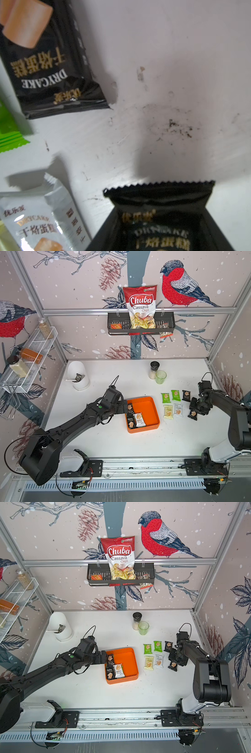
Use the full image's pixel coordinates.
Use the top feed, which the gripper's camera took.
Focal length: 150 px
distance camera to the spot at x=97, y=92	4 inches
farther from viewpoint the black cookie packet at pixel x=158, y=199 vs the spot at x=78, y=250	The spot at x=78, y=250
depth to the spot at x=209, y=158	4 inches
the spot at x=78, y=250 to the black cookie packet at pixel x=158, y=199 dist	4 inches
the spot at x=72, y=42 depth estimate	3 inches
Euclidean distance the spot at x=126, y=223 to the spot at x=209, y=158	2 inches
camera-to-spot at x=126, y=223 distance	3 inches
